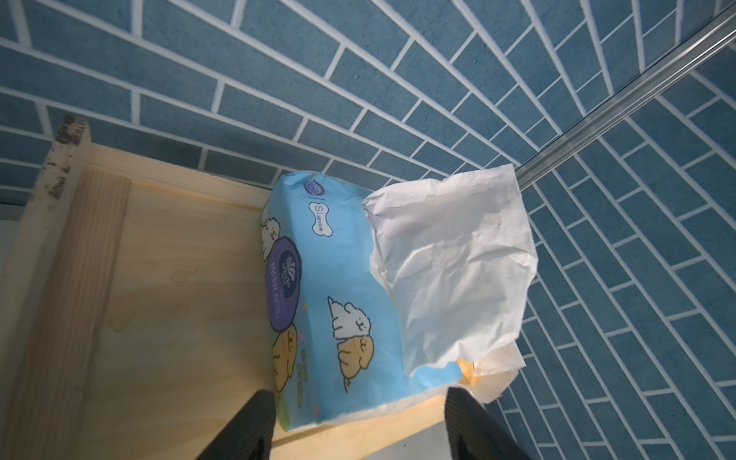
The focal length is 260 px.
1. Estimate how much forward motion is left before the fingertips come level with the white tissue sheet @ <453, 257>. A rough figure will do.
3 inches.
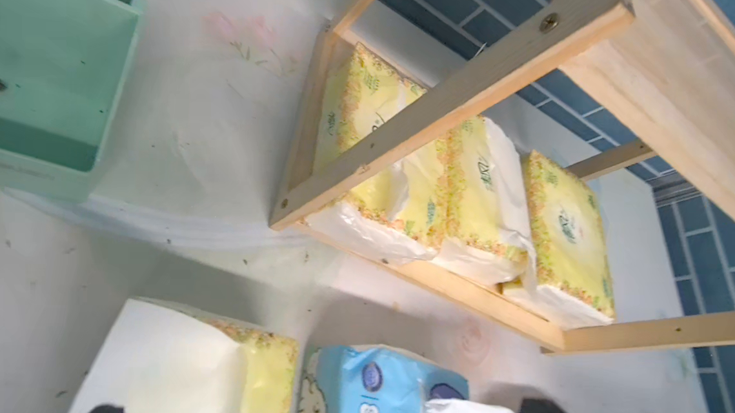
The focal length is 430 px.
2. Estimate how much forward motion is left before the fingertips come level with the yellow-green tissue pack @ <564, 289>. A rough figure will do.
8 inches.
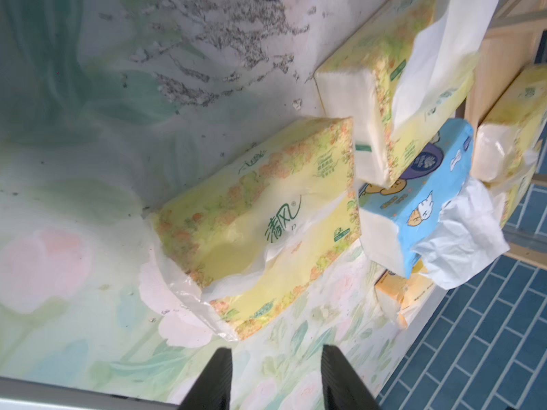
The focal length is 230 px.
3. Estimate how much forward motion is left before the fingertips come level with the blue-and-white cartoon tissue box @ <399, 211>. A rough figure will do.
5 inches.
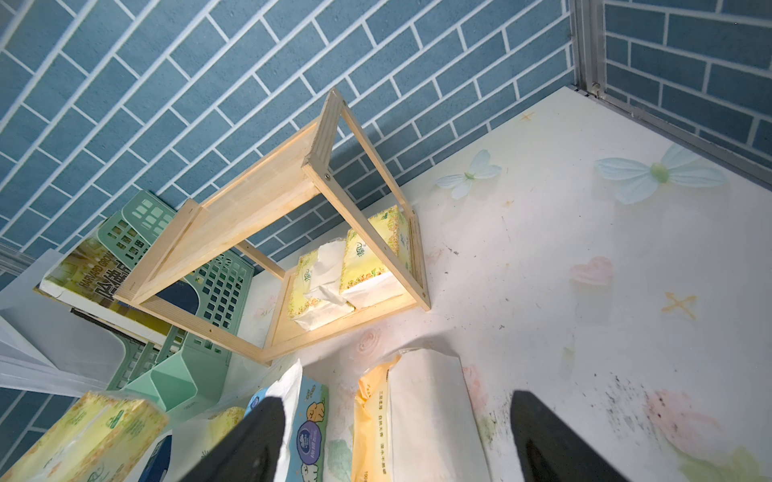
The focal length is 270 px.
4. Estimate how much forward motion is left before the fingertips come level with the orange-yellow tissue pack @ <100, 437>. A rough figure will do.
3 inches.
